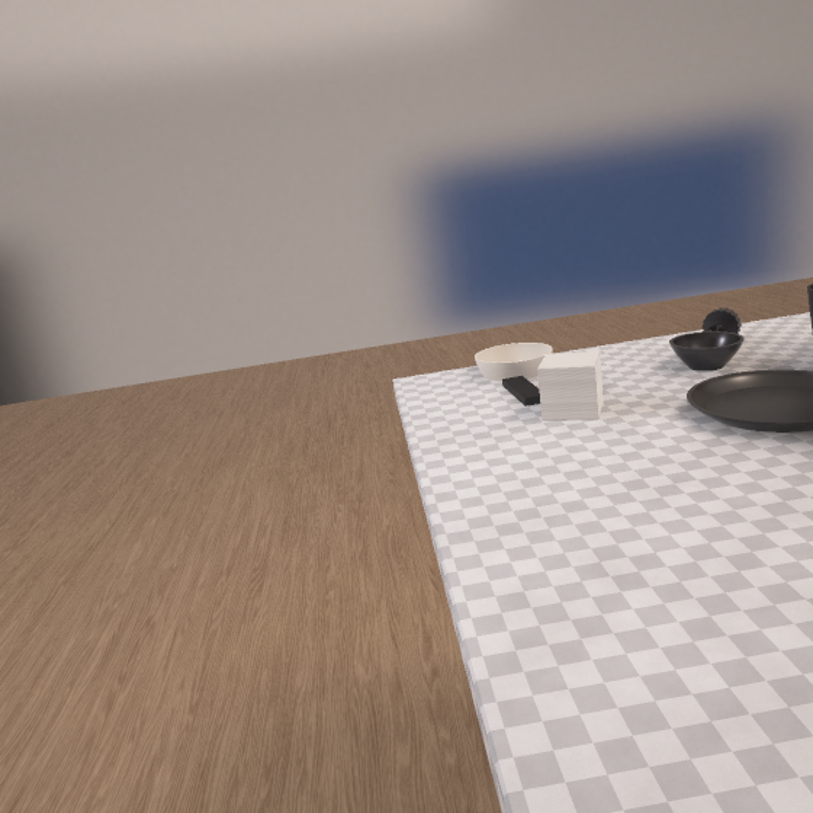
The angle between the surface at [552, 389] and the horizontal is 90°.
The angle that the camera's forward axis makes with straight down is 73°.
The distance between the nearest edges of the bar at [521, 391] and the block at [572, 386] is 7 mm.
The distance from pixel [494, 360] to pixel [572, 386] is 277 mm.
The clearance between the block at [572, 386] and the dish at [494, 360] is 107 mm.
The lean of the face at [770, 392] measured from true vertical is 89°.
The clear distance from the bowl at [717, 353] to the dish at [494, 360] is 151 mm.
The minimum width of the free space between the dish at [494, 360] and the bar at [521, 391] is 9 mm.
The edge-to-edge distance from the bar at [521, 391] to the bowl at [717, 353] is 177 mm.
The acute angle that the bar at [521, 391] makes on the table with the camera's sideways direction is 81°.
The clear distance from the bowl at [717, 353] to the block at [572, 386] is 130 mm.
